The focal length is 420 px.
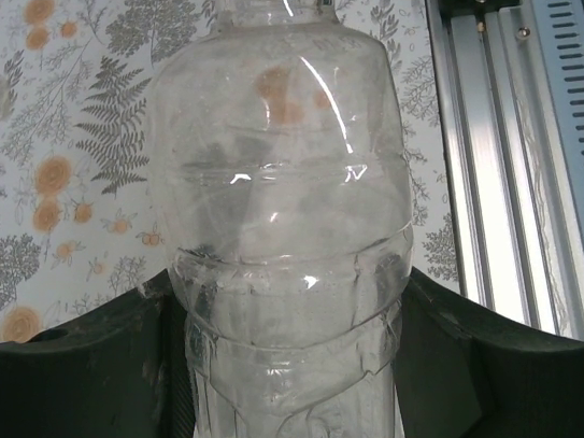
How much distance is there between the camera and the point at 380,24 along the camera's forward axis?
0.393 meters

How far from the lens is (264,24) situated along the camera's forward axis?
3.05 inches

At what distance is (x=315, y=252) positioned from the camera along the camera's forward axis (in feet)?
0.250

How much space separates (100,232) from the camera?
389 mm

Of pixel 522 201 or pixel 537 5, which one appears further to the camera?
pixel 537 5

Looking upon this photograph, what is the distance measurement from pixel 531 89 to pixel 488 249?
0.476 ft

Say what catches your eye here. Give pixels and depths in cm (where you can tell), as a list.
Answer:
- aluminium rail (512,160): 34.0 cm
- clear bottle (281,214)

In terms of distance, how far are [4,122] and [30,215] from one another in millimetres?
118

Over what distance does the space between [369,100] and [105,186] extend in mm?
373

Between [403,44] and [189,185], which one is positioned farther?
[403,44]

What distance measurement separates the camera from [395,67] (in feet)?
1.242

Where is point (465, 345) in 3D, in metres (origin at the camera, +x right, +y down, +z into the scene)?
(0.030, 0.022, 0.072)

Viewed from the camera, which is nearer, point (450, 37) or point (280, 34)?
point (280, 34)

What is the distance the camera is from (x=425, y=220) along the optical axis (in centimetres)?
34.0

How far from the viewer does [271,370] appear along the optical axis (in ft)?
0.270

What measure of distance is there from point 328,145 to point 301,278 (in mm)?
24

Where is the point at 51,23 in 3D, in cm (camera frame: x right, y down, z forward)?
(-27.4, -22.3, 46.8)

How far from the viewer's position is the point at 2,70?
0.462m
